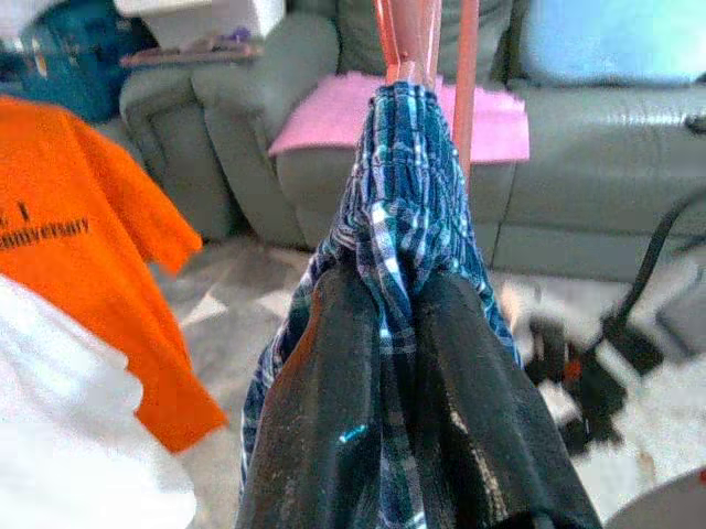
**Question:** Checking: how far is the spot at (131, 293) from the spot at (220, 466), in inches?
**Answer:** 16.7 in

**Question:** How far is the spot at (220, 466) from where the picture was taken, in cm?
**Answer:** 92.0 cm

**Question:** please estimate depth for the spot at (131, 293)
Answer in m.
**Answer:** 0.738 m

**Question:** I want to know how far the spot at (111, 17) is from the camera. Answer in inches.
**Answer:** 42.6 in

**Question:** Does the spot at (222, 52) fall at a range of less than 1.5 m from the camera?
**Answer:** Yes

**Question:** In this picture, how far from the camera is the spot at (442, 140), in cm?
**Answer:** 10.6 cm

